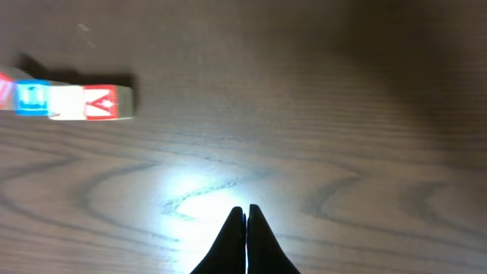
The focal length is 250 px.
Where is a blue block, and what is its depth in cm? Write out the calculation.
Pixel: (31, 88)
Endpoints: (31, 80), (31, 115)
Size in the image = 115 - 80 = 35 px
Physical size ≈ 3.0 cm
Distance from the camera = focal length * physical size / size in the image = 250 * 3.0 / 35 = 21.4 cm
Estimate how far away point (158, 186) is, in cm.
24.5
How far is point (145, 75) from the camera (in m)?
0.234
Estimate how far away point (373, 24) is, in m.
0.218
